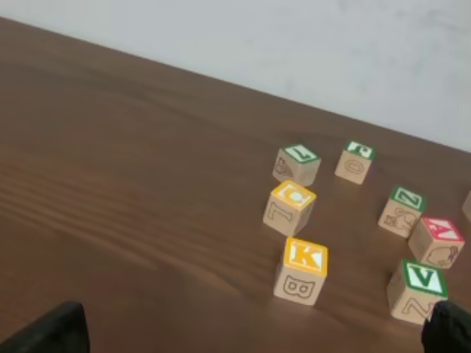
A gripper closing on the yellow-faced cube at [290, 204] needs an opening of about 0.035 m.
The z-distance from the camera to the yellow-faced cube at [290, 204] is 0.374 m.
